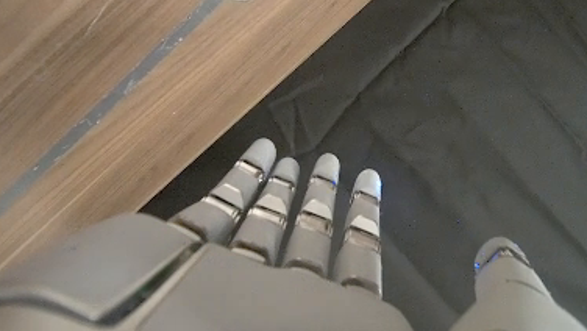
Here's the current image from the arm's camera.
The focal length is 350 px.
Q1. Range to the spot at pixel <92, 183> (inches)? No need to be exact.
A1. Approx. 16 inches.

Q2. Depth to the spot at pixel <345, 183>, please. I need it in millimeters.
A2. Approx. 536 millimeters.

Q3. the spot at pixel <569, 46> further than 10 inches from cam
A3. Yes.

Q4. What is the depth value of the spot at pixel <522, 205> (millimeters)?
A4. Approx. 484 millimeters.

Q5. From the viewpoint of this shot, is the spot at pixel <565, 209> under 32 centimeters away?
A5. No.

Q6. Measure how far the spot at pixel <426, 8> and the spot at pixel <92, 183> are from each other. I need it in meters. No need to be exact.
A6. Approx. 0.48 meters.

